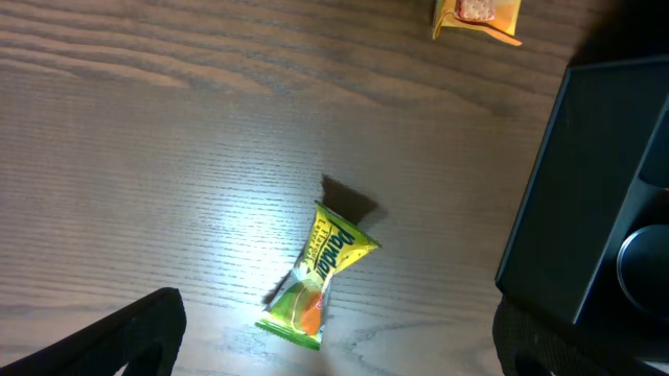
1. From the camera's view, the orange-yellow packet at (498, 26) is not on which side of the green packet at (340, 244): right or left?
left
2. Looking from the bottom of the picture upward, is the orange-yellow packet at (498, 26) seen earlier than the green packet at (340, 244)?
no
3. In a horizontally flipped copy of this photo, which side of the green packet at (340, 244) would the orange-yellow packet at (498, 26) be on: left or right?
left
